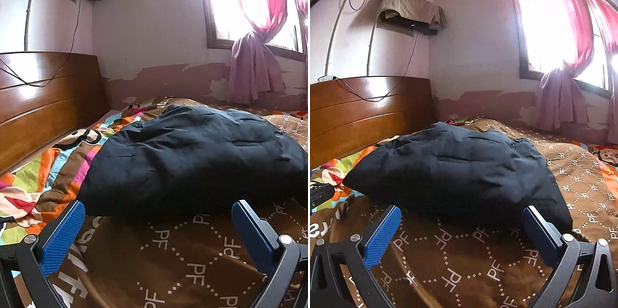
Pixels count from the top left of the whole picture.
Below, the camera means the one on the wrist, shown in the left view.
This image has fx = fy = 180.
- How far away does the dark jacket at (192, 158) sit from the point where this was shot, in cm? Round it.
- 26 centimetres
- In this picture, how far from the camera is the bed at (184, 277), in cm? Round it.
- 18 centimetres
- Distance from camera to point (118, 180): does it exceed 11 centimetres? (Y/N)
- Y
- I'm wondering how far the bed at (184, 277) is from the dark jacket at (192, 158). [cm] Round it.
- 17 centimetres
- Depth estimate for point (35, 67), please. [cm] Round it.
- 61 centimetres
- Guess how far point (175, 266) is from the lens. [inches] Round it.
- 8 inches
